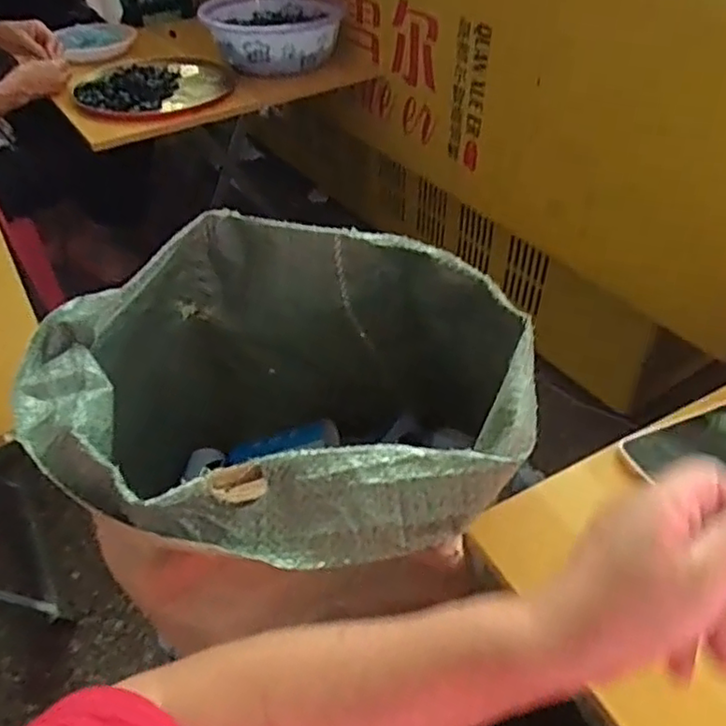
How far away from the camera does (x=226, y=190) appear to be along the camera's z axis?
1515mm

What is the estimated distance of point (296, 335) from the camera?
63.2cm

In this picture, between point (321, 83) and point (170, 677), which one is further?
point (321, 83)

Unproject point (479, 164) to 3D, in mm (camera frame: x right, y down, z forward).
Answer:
(225, -383, 1224)

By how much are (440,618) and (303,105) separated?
1913mm

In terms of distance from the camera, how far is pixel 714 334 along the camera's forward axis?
3.209 ft

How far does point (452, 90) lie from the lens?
118.5cm

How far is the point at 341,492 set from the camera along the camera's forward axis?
1.197 ft

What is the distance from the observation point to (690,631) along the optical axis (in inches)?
9.68

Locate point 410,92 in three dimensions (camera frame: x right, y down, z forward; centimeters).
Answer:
(9.7, -55.8, 130.4)

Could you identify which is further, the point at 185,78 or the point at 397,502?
the point at 185,78

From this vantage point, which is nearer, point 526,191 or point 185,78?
point 526,191

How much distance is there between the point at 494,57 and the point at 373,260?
744 mm

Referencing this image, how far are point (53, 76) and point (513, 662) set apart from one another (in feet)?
4.574

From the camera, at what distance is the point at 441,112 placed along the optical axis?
4.112 feet

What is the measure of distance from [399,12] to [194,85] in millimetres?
449

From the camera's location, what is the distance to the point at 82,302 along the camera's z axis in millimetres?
542

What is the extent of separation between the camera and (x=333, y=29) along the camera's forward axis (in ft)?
4.372

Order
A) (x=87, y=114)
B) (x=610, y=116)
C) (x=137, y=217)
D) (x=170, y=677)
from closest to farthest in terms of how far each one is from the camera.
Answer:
(x=170, y=677)
(x=610, y=116)
(x=87, y=114)
(x=137, y=217)

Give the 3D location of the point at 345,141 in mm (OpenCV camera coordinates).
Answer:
(-50, -637, 1824)

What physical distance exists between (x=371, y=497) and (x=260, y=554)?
0.073 metres

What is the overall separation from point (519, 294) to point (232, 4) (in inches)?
35.75

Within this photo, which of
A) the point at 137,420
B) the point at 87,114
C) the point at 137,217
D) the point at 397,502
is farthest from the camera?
the point at 137,217
